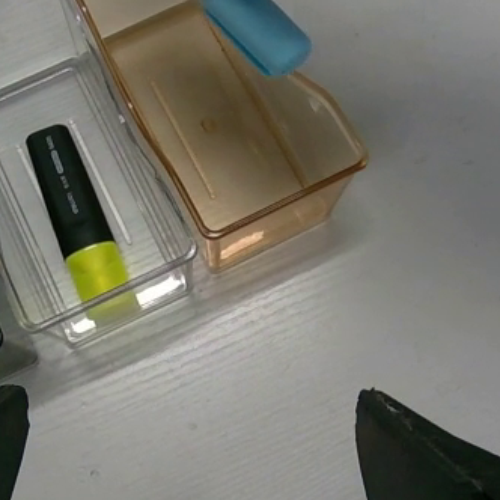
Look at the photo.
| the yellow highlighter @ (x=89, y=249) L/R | Left |
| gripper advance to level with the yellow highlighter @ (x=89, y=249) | 5.5 inches |
